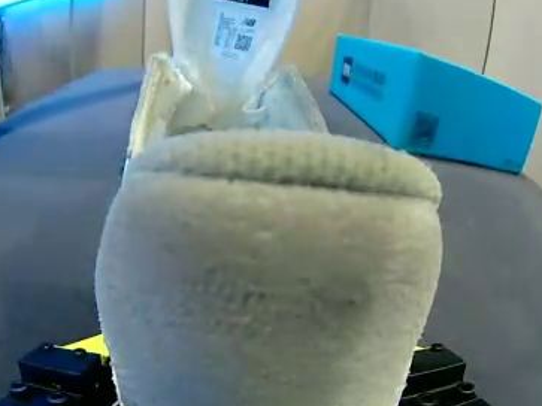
Operator: Is the shoe at [271, 312] at less than 8 centimetres from the camera?
Options: No | Yes
Robot: Yes
Operator: Is point [382, 2] at less than 70 centimetres from the camera?
Options: Yes | No
Robot: No
Operator: Is point [85, 66] at less than 74 centimetres from the camera?
Options: No | Yes
Robot: No
Operator: Is point [400, 348] at less than 3 centimetres from the camera?
Options: No | Yes
Robot: No
